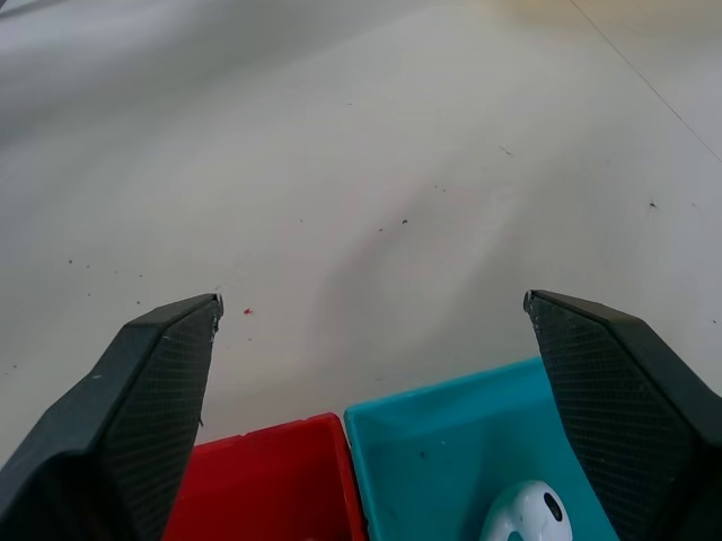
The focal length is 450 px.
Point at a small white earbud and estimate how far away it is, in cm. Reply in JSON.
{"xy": [530, 510], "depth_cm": 11.6}
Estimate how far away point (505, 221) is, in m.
0.196
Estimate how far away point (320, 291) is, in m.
0.180
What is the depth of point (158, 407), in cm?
6.9
